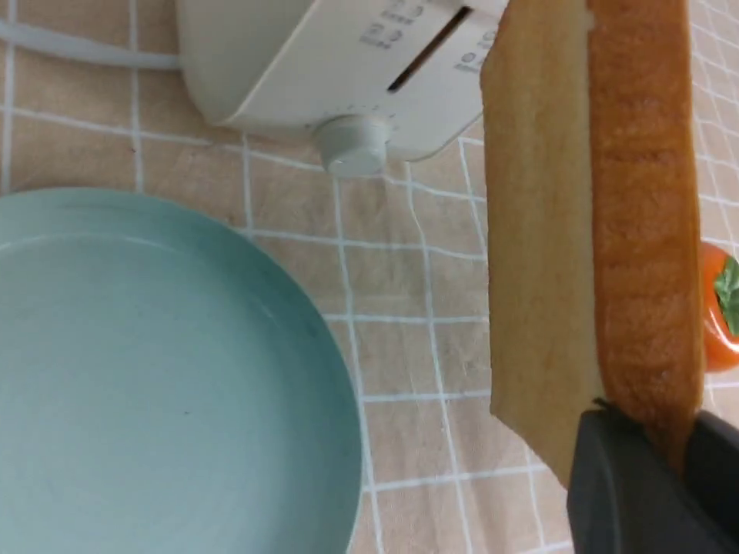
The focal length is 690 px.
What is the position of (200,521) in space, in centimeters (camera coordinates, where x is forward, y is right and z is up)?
(26.2, -6.3, -9.2)

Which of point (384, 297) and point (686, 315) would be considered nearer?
point (686, 315)

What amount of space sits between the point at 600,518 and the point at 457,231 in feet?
1.04

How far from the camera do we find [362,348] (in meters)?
0.34

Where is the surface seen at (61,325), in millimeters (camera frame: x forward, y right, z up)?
(254, -111, -17)

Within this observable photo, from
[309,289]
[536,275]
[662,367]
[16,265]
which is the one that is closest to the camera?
[662,367]

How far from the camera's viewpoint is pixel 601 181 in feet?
0.34

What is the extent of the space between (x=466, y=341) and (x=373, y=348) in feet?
0.22

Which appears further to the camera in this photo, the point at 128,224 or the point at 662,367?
the point at 128,224

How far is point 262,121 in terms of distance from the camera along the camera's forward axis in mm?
295

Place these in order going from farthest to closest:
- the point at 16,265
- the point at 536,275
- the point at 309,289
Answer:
the point at 309,289
the point at 16,265
the point at 536,275

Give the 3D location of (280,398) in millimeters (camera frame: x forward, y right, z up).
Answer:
(289, -37, -50)

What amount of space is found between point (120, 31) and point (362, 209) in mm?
140

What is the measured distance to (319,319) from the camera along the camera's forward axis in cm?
28.8

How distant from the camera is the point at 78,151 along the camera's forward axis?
281 mm

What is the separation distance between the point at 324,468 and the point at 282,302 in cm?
7.0

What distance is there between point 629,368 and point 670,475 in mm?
16

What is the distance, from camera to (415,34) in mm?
248

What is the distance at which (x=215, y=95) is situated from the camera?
0.29 meters

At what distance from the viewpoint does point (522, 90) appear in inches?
6.08

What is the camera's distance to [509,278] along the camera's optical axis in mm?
171

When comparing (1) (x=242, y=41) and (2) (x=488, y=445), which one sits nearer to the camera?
(1) (x=242, y=41)

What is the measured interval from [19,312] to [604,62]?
216 millimetres
